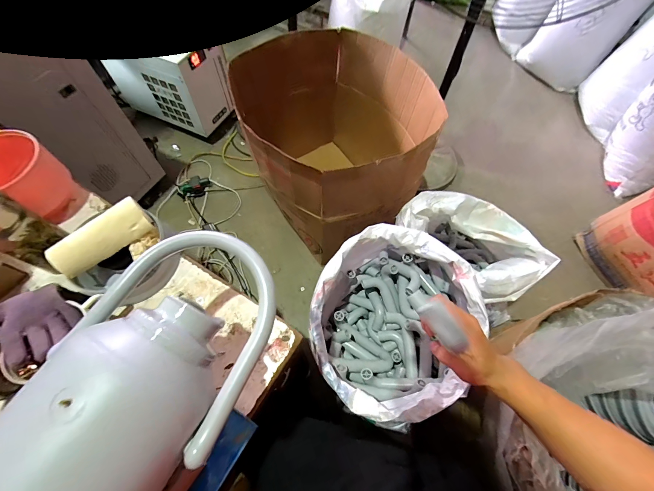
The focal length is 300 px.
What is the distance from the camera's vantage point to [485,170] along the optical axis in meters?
1.659

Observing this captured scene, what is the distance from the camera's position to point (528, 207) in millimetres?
1544

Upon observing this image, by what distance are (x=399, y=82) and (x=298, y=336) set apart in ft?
3.254

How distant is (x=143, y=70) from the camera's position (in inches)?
50.86

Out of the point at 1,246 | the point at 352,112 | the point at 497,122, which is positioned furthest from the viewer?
the point at 497,122

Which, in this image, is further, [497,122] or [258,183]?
[497,122]

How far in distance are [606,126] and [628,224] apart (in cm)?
99.1

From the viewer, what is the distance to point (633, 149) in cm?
142.7

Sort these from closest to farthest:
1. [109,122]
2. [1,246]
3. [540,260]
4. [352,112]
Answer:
[1,246]
[540,260]
[109,122]
[352,112]

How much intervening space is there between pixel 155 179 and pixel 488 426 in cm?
150.5

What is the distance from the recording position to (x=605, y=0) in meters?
1.400

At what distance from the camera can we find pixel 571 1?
62.46 inches

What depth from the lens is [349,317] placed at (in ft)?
2.699

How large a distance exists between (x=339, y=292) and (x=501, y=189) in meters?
1.295

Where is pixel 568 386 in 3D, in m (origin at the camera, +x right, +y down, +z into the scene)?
(0.468, 0.273, 0.578)

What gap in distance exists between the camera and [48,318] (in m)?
0.414

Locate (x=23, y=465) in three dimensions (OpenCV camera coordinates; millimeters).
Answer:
(-257, 186, 251)

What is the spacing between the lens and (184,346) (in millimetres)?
292

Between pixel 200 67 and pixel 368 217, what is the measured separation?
3.234 ft

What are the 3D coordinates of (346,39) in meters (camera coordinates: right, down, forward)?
(0.071, -0.752, 1.088)

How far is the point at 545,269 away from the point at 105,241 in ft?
3.539

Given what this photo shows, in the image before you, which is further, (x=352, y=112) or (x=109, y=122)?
(x=352, y=112)

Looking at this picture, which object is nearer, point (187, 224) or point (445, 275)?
point (445, 275)
